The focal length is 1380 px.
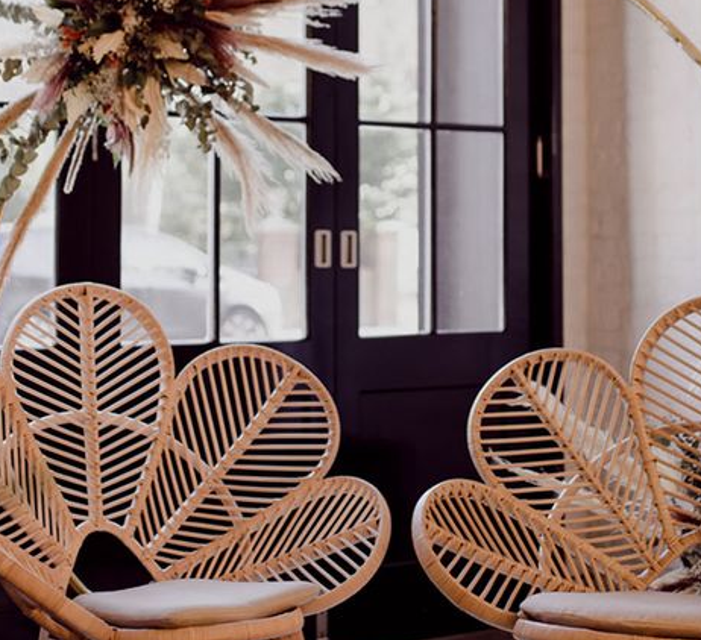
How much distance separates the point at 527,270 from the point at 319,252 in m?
0.72

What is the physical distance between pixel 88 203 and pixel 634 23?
1714mm

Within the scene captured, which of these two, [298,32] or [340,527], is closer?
[340,527]

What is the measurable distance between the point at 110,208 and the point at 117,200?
27 millimetres

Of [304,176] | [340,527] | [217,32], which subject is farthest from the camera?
[304,176]

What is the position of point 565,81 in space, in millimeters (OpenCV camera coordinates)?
(648, -721, 4136)

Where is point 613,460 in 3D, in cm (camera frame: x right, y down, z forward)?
(51, 27, 268)

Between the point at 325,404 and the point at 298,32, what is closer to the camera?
the point at 325,404

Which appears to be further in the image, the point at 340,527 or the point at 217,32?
the point at 340,527

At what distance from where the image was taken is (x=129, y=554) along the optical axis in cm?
340

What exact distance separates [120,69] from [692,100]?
2055mm

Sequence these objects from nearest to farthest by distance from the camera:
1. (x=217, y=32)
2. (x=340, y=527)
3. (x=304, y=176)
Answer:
(x=217, y=32), (x=340, y=527), (x=304, y=176)

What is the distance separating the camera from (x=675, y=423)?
2.69m

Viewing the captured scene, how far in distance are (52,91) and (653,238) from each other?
7.14 feet

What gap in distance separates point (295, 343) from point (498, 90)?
39.7 inches

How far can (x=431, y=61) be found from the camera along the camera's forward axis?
12.8 feet

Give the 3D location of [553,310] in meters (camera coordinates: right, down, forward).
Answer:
(0.60, -0.03, 4.09)

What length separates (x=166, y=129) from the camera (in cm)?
222

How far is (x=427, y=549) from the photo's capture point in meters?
2.35

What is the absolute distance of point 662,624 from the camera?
2.13 meters

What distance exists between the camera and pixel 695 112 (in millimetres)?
3820

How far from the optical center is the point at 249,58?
2.31 metres

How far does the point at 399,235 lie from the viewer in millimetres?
3876
